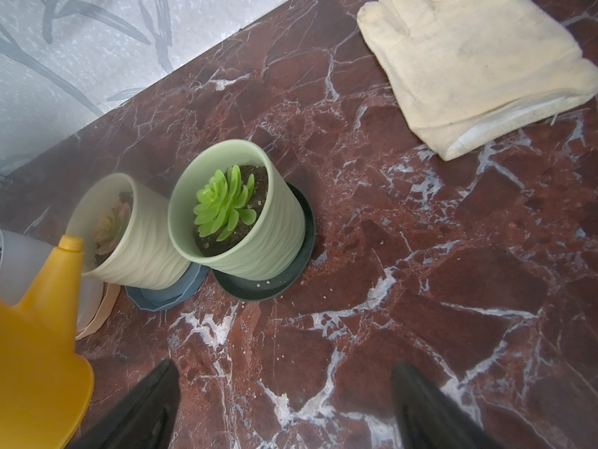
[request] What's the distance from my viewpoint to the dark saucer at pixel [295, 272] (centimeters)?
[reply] The depth is 25.1 cm.
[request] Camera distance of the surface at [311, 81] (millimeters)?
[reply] I'd estimate 339 mm.
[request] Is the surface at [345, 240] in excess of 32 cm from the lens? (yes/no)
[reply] No
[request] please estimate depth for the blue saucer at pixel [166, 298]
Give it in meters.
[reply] I'd estimate 0.298 m.
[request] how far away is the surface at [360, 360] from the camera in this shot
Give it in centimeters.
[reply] Roughly 21.8 cm.
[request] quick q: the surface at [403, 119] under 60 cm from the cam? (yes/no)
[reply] Yes
